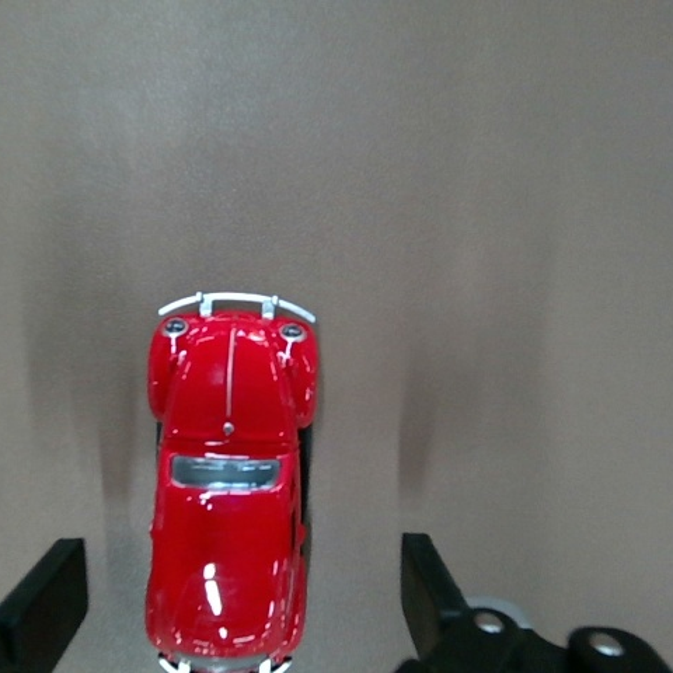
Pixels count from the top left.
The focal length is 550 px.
<question>Which side of the fingers is the toy at (230, 372) on, and how far over?</question>
<answer>left by 0.2 cm</answer>
